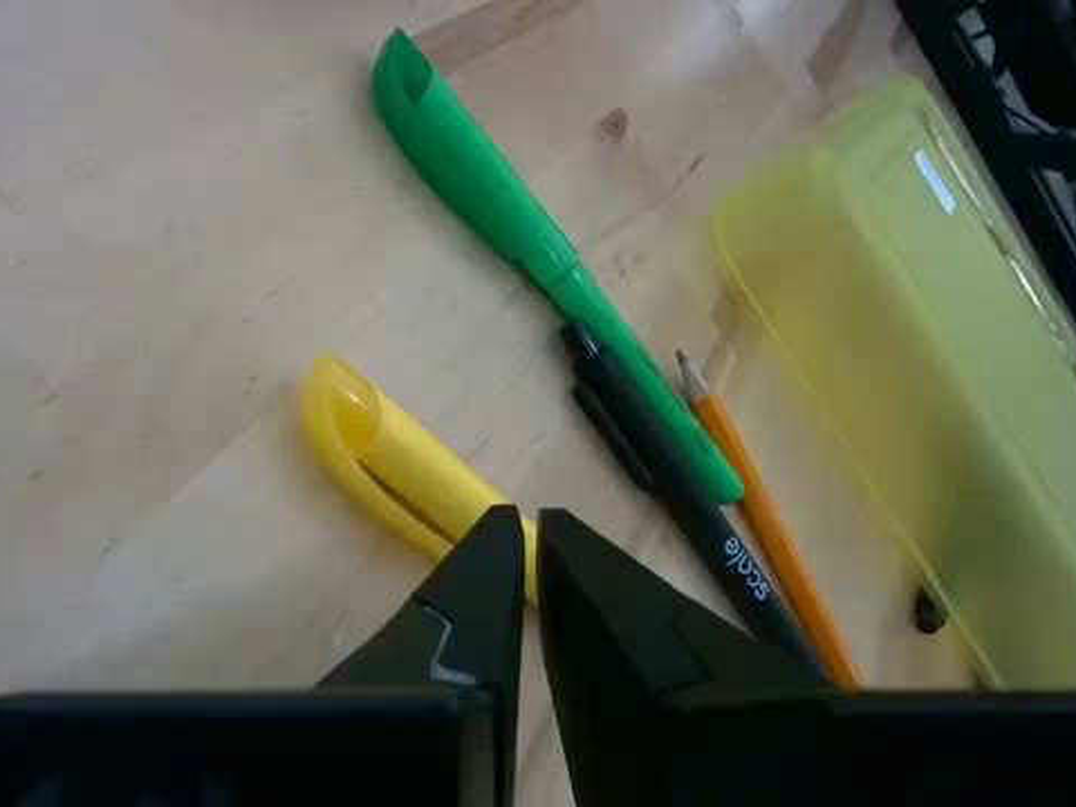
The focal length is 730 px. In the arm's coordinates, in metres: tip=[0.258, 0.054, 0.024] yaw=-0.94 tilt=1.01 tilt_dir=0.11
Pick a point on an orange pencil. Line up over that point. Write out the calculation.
Orange pencil: at (772, 539)
Spot straight below the gripper: (425, 573)
Offset right in the picture ≈ 0.109 m
Offset up in the picture ≈ 0.026 m
Picture right, in the arm's axes = (cos(yaw), sin(yaw)) = (cos(-0.94), sin(-0.94)) = (0.590, -0.808)
Picture up, in the arm's axes = (-sin(yaw), cos(yaw)) = (0.808, 0.590)
Move = offset right × picture right + offset up × picture up = 0.109 × (0.590, -0.808) + 0.026 × (0.808, 0.590) = (0.085, -0.073) m
Goal = tip + move = (0.258, 0.054) + (0.085, -0.073) = (0.343, -0.019) m
Distance to move = √(0.085² + (-0.073)²) = 0.112 m
Already lined up (within 0.02 m)? 0.112 ≥ 0.02, so no
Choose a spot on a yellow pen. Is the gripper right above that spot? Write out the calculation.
Yellow pen: at (393, 458)
Spot straight below the gripper: (425, 573)
Offset right in the picture ≈ -0.015 m
Offset up in the picture ≈ 0.016 m
Picture right, in the arm's axes = (cos(yaw), sin(yaw)) = (cos(-0.94), sin(-0.94)) = (0.590, -0.808)
Picture up, in the arm's axes = (-sin(yaw), cos(yaw)) = (0.808, 0.590)
Move = offset right × picture right + offset up × picture up = -0.015 × (0.590, -0.808) + 0.016 × (0.808, 0.590) = (0.004, 0.022) m
Goal = tip + move = (0.258, 0.054) + (0.004, 0.022) = (0.262, 0.076) m
Distance to move = √(0.004² + 0.022²) = 0.022 m
Lined up (within 0.02 m)? 0.022 ≥ 0.02, so no
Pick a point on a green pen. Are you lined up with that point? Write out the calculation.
Green pen: at (525, 234)
Spot straight below the gripper: (425, 573)
Offset right in the picture ≈ 0.014 m
Offset up in the picture ≈ 0.075 m
Picture right, in the arm's axes = (cos(yaw), sin(yaw)) = (cos(-0.94), sin(-0.94)) = (0.590, -0.808)
Picture up, in the arm's axes = (-sin(yaw), cos(yaw)) = (0.808, 0.590)
Move = offset right × picture right + offset up × picture up = 0.014 × (0.590, -0.808) + 0.075 × (0.808, 0.590) = (0.069, 0.033) m
Goal = tip + move = (0.258, 0.054) + (0.069, 0.033) = (0.327, 0.087) m
Distance to move = √(0.069² + 0.033²) = 0.076 m
Lined up (within 0.02 m)? 0.076 ≥ 0.02, so no
